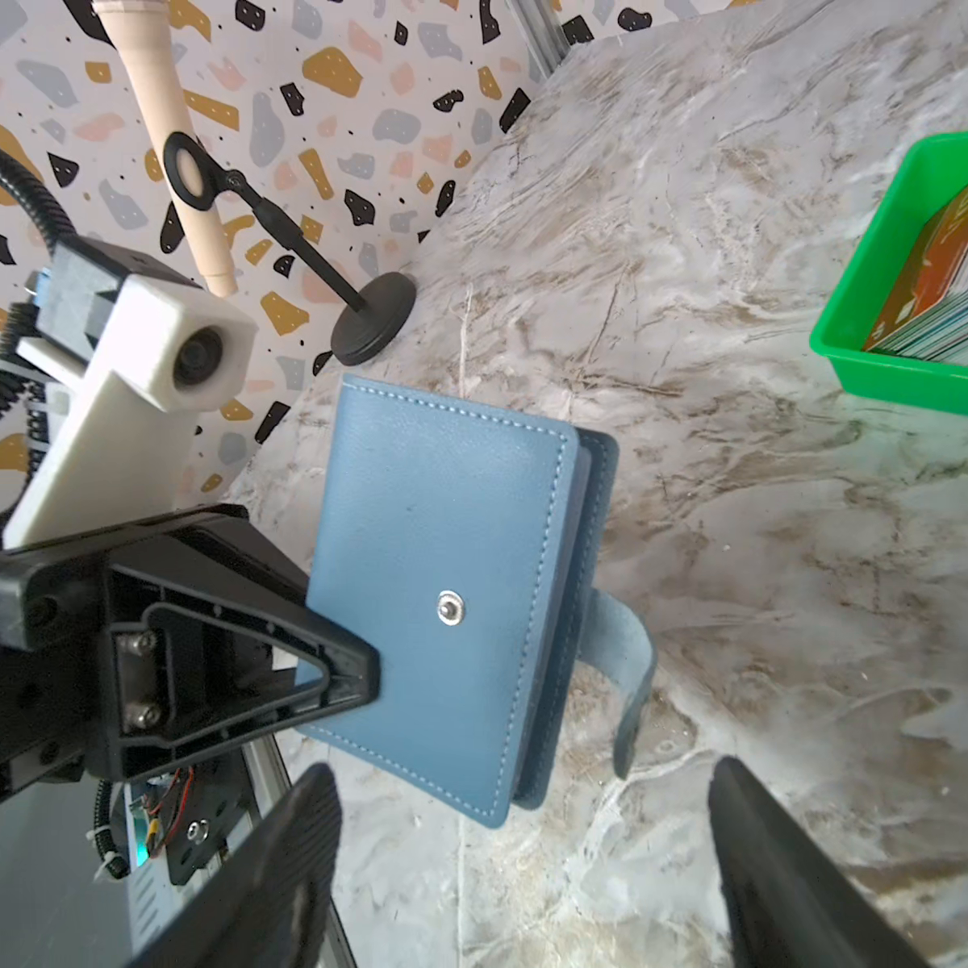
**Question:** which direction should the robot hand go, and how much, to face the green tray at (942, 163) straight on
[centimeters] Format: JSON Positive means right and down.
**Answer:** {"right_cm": 20.6, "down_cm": -9.9}

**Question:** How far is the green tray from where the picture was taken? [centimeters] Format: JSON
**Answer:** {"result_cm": 27.1}

